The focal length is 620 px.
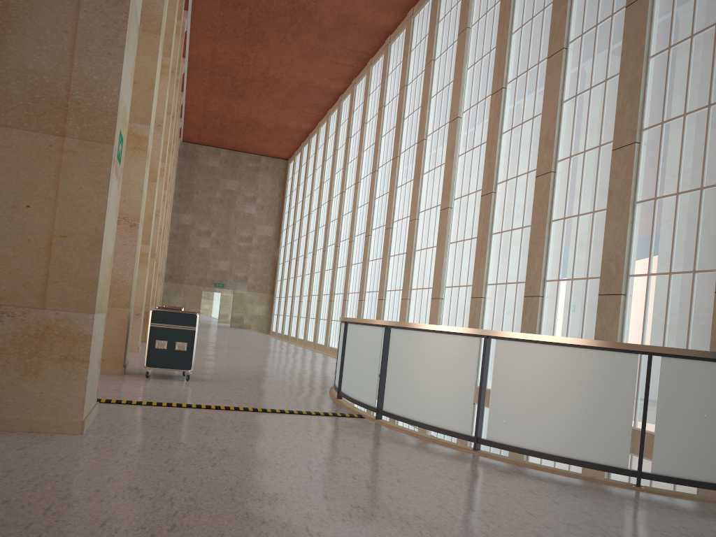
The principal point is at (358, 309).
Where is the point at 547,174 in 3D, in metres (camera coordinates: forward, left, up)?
(17.43, -5.35, 3.79)

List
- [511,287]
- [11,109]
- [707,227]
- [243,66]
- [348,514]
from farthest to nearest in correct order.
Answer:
[243,66] → [511,287] → [707,227] → [11,109] → [348,514]

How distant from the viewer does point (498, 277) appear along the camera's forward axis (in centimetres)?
1975

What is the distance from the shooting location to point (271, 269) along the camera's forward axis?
6215cm

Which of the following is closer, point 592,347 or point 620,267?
point 592,347

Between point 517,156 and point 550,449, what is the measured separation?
13.3 meters

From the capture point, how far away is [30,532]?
4265 mm

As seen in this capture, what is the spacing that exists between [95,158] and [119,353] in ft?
23.6

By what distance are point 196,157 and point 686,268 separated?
5418 cm

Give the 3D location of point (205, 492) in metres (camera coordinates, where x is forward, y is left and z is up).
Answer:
(5.61, 1.38, -1.66)

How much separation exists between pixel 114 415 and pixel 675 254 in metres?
11.2

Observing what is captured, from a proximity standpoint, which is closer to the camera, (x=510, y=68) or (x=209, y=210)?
(x=510, y=68)

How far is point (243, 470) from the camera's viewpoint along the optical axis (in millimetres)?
6538

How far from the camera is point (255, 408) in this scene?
10581mm

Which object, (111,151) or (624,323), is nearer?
(111,151)

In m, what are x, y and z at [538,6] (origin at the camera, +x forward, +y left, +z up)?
(19.20, -5.59, 9.39)

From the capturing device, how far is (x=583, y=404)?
8005 mm

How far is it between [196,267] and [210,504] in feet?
187

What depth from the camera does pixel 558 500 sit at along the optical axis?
662 centimetres

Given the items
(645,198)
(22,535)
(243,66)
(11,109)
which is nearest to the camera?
(22,535)

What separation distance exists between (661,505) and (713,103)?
29.7ft

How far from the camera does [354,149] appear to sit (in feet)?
126

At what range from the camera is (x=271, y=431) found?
8.85 meters
